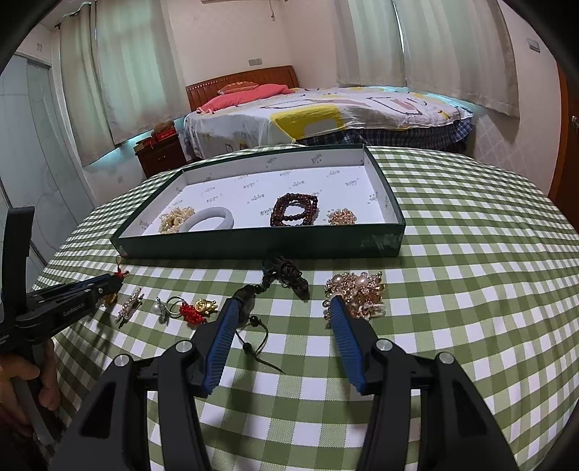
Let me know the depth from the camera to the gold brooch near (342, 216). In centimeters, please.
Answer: 21.2 centimeters
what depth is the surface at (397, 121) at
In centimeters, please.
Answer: 64.1 centimeters
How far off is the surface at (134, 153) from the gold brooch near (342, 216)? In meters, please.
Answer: 2.559 meters
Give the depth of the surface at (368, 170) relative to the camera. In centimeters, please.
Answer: 27.6 centimeters
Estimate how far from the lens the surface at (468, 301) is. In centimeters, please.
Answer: 12.0 centimeters
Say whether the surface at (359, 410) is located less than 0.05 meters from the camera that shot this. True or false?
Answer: false
